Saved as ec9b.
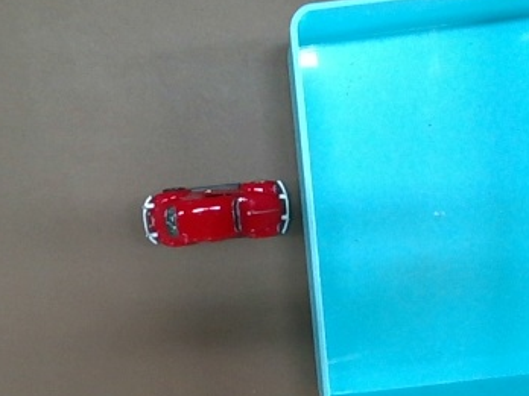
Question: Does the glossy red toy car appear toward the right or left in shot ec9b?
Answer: left

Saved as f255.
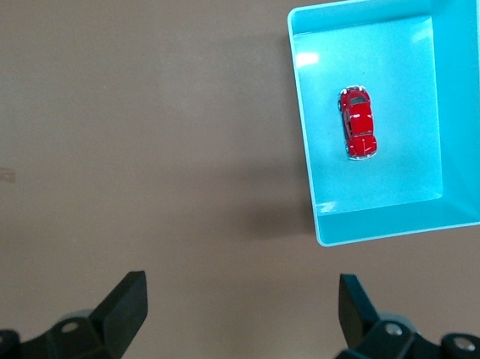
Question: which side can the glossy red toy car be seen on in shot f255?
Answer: right

